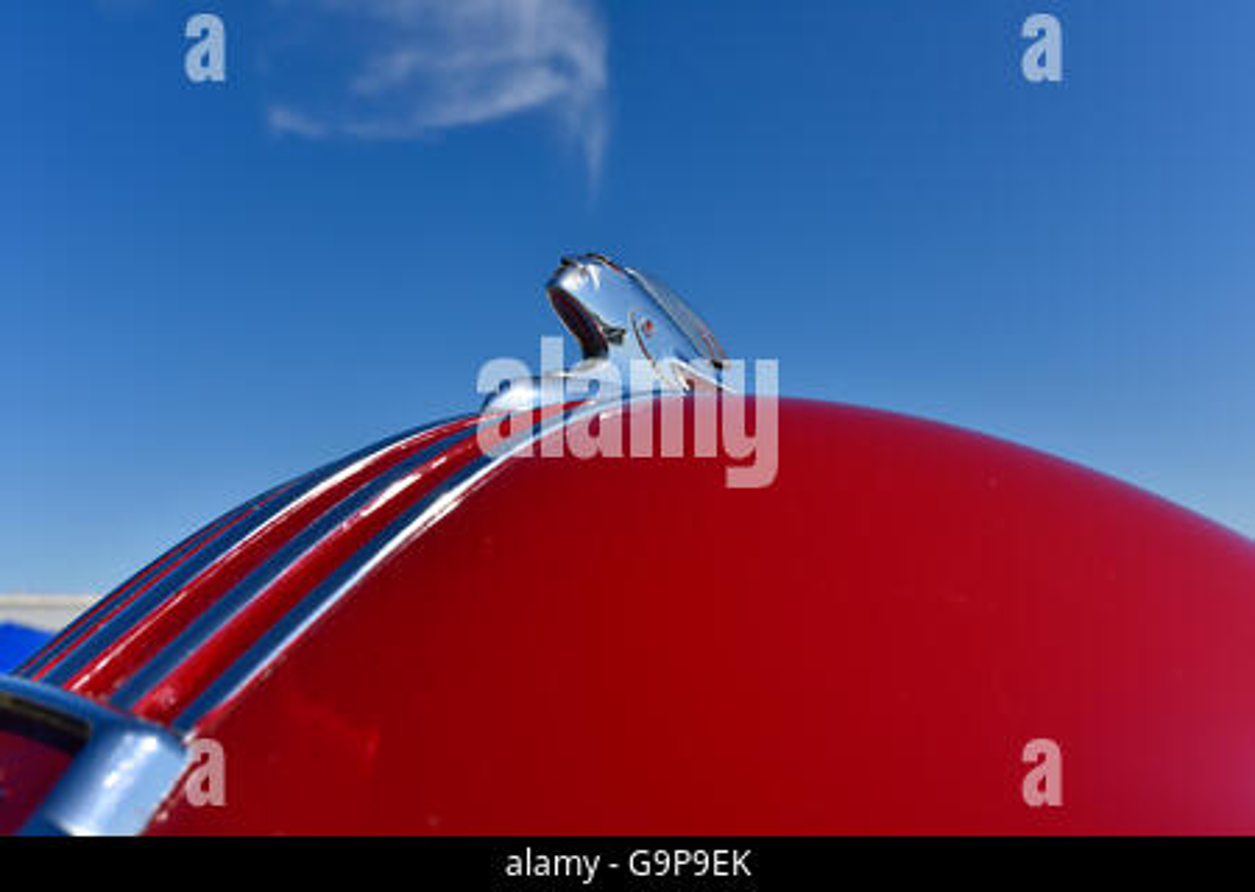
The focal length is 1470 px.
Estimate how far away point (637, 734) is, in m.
0.713
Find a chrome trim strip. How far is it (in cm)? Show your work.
Location: (366, 564)
Endpoints: (177, 720), (651, 397)
Span in the image = √((651 - 177)² + (720 - 397)²) = 574 px
True span ≈ 32.0 cm
Distance = focal length · true span / span in the image = 1470 · 32.0 / 574 = 82.0 cm
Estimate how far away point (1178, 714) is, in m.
0.748
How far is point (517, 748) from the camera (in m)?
0.707
